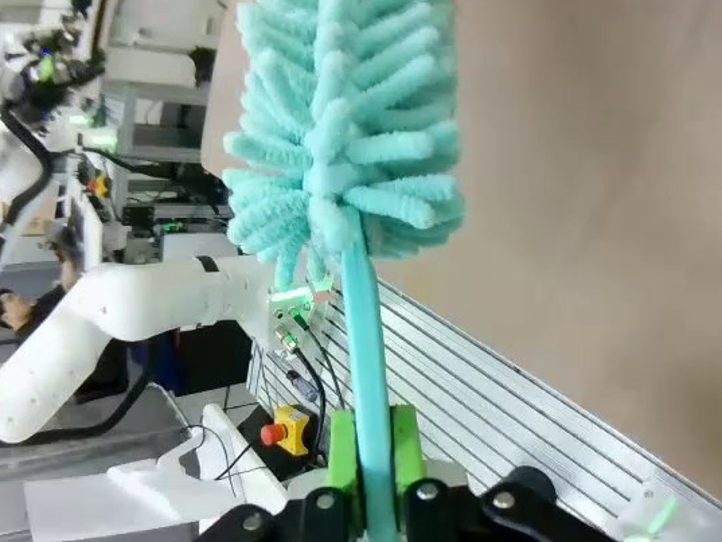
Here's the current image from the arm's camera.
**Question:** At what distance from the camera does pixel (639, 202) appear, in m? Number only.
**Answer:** 0.335

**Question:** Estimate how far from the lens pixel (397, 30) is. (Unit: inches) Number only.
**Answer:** 5.2

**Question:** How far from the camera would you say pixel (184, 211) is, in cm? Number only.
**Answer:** 222.4

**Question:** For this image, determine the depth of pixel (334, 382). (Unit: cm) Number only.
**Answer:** 83.0

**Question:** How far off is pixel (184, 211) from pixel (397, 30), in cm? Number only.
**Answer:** 227.2

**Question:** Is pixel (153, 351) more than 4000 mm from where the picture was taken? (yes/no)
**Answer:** no

